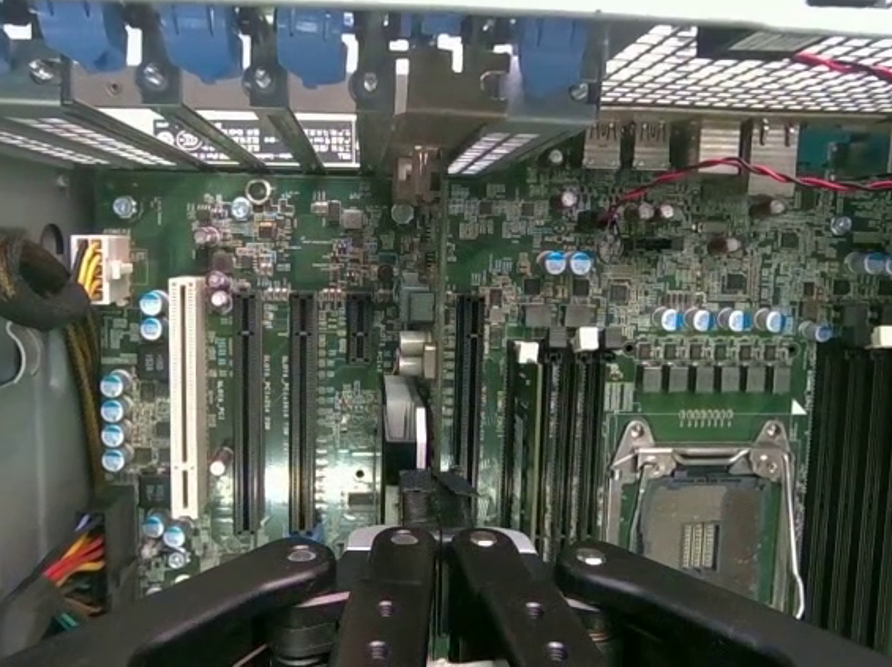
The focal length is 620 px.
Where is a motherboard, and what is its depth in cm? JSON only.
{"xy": [591, 352], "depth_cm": 22.7}
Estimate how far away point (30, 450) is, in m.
0.195
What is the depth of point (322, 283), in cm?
23.0
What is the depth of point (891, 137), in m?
0.213
